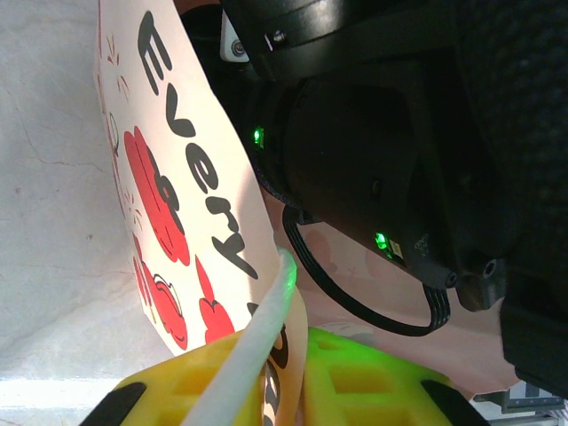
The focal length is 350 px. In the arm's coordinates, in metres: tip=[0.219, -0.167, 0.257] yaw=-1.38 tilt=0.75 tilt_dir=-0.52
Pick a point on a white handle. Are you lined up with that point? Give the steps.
White handle: pixel (258, 347)
Spot straight below the gripper: (183, 301)
Error right in the image ~ -0.018 m, after correcting for the viewing angle (in raw pixels, the point is right of the landing spot)
Error up in the image ~ 0.007 m, after correcting for the viewing angle (in raw pixels, the point is below the landing spot)
Image right, in the arm's axes = (cos(yaw), sin(yaw)) = (cos(-1.38), sin(-1.38)) = (0.190, -0.982)
Image up, in the arm's axes = (-sin(yaw), cos(yaw)) = (0.982, 0.190)
Move = error right * image right + error up * image up = -0.018 * (0.190, -0.982) + 0.007 * (0.982, 0.190) = (0.003, 0.019) m
New position = tip + move = (0.219, -0.167) + (0.003, 0.019) = (0.222, -0.148) m
Distance to move = sqrt(0.003**2 + 0.019**2) = 0.019 m
Lined up (within 0.02 m)? 0.019 < 0.02, so yes
